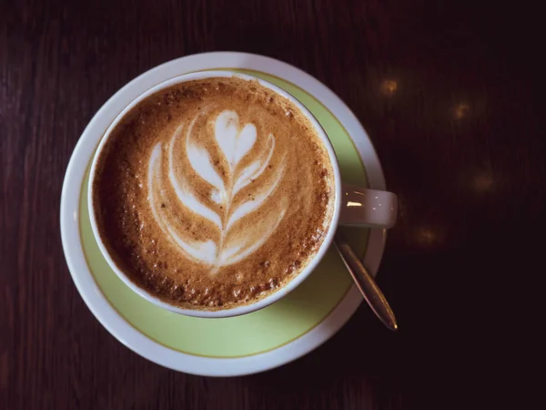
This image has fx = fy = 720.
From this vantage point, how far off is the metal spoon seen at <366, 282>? ~33.5 centimetres
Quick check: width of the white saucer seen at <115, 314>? ~15.1 centimetres
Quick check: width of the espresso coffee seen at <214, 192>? ~10.2 centimetres
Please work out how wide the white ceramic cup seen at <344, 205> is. ~9.6 centimetres
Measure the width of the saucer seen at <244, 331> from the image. ~15.0 centimetres
